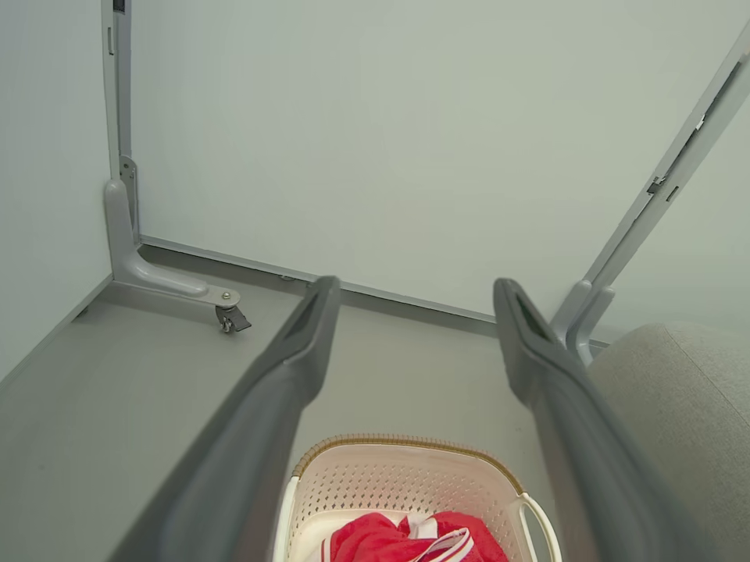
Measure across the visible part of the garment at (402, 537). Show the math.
Physical size ≈ 21.0 cm
Edge pixels: (329, 537), (492, 537)
Size in pixels = 492 − 329 = 163 px
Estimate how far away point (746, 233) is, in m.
0.84
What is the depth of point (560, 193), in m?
0.76
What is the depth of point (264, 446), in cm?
6.5
